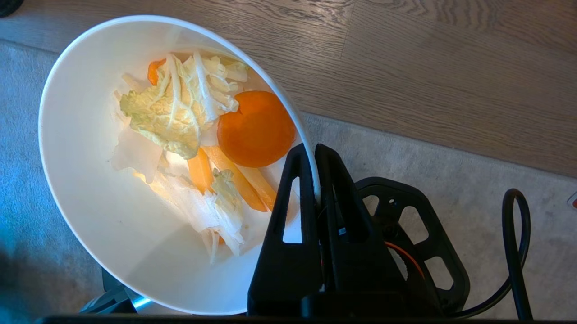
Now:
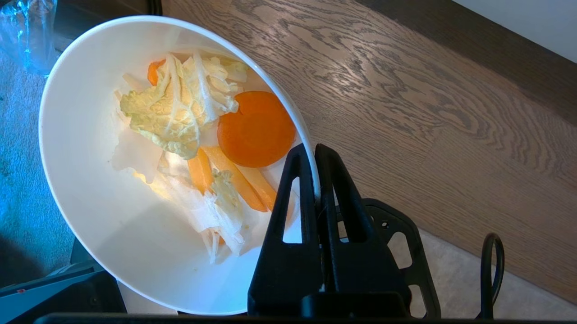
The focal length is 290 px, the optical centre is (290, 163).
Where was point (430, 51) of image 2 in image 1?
out of view
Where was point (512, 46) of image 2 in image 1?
out of view
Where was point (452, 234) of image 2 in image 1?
[395, 123]
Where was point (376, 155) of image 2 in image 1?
[291, 55]
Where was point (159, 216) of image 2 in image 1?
moved
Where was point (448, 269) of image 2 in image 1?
[401, 164]
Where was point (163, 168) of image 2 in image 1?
moved
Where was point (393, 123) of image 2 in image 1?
[299, 13]
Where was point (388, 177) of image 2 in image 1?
[311, 77]
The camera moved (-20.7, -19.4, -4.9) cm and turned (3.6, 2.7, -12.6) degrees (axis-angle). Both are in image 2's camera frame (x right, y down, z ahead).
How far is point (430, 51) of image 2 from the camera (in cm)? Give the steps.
In image 1: out of view, so can't triangulate
Depth ~ 70.3 cm
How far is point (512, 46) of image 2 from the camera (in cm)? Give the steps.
In image 1: out of view, so can't triangulate
Depth ~ 69.0 cm
